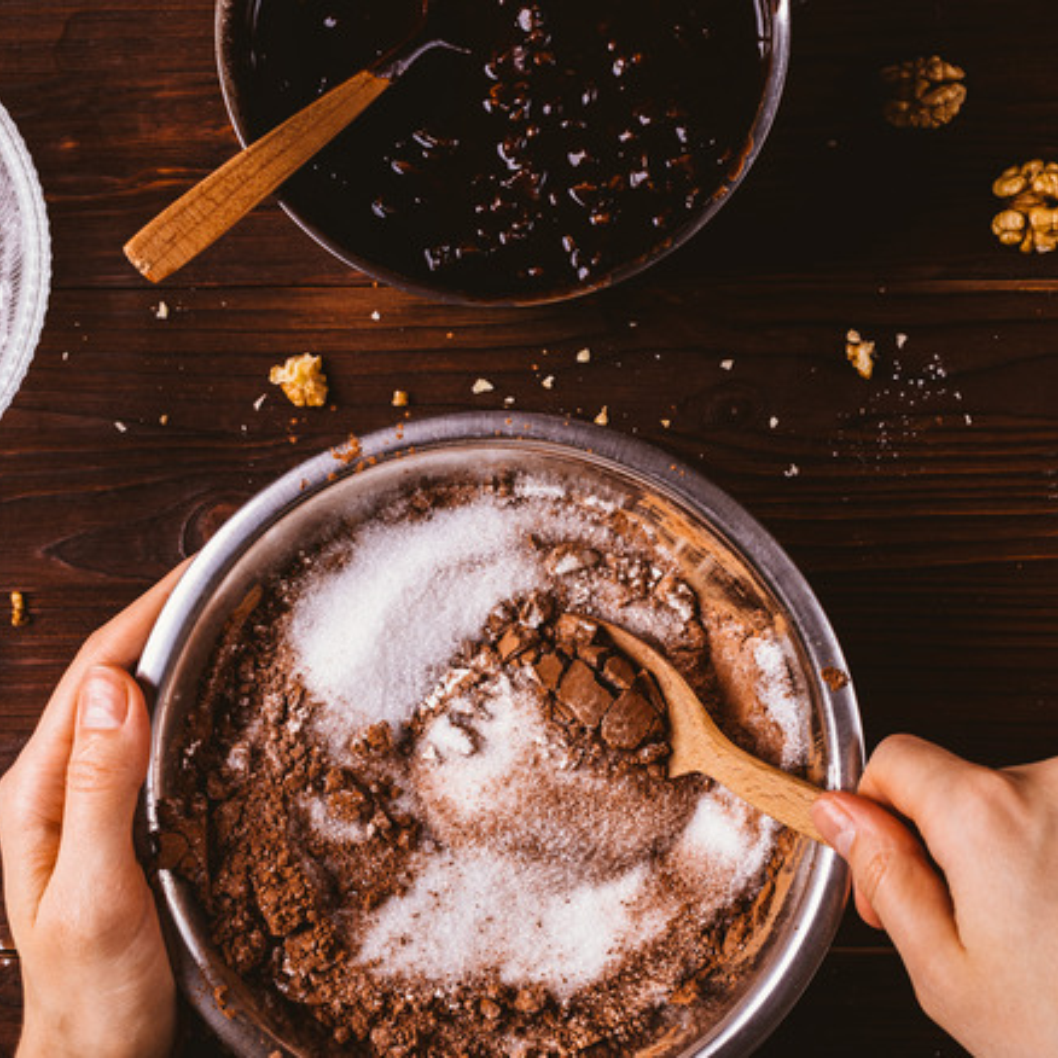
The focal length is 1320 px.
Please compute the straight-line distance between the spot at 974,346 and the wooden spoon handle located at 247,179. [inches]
roughly 8.4 in

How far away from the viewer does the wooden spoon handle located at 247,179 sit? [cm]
It's about 32.6 cm away.

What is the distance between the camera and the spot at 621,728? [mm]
The camera is 346 mm from the spot at 621,728.

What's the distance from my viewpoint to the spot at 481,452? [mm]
Estimated at 355 mm.

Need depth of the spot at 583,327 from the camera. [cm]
Somewhere near 39.8 cm.

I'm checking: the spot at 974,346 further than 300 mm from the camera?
yes

